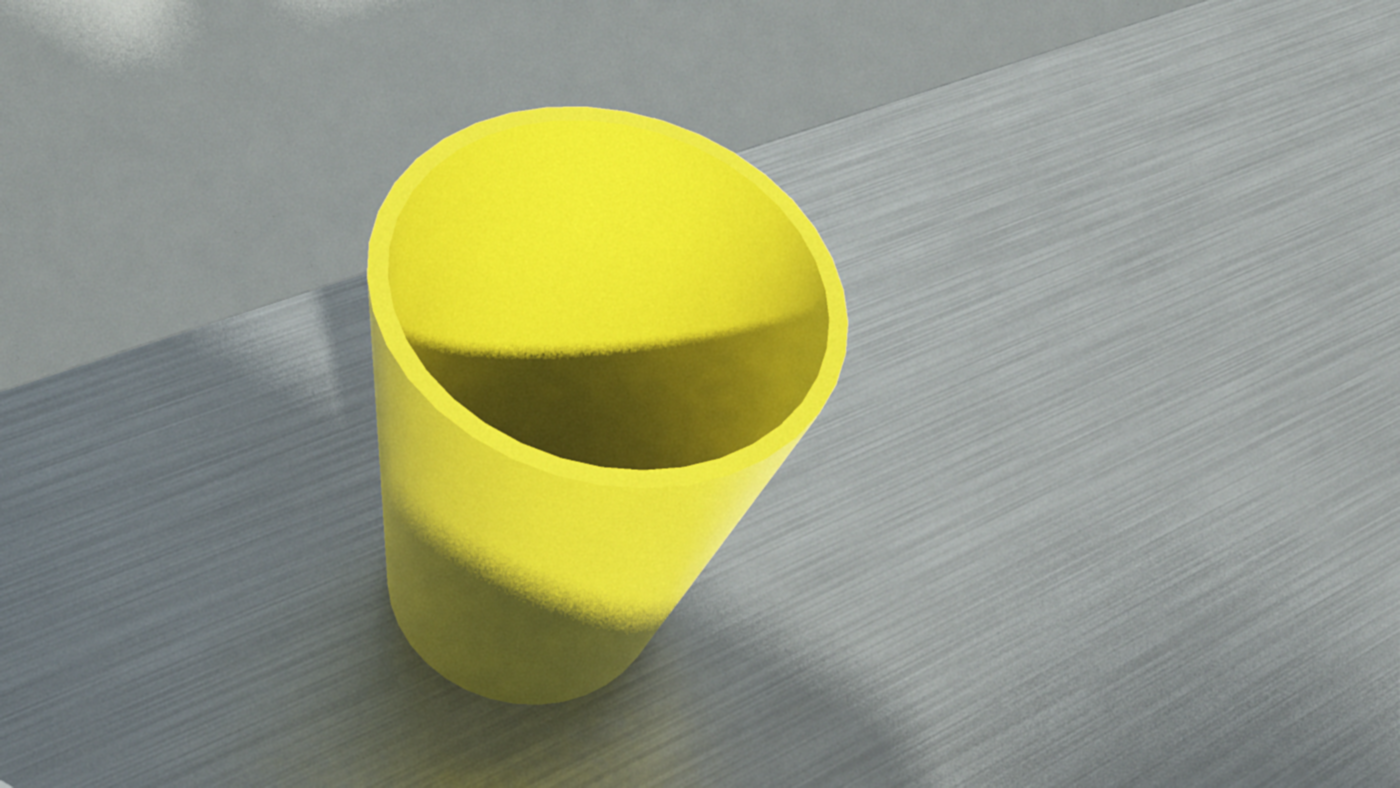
### So how far away from us is the point at [1248, 422] in this picture? Give it in m.
That's 0.418 m.

### How far away does the cup at [589, 356] sit from the point where this was shot? Give it in m.
About 0.338 m.

### Would you say the point at [717, 104] or the point at [712, 446] is farther from the camera?
The point at [717, 104] is further away.

### Answer this for the image: the point at [270, 288] closer to the camera than the point at [538, 284]? True or false?
False.

### Camera-wise, the point at [362, 394] or the point at [1396, 197], which is closer?
The point at [362, 394] is in front.

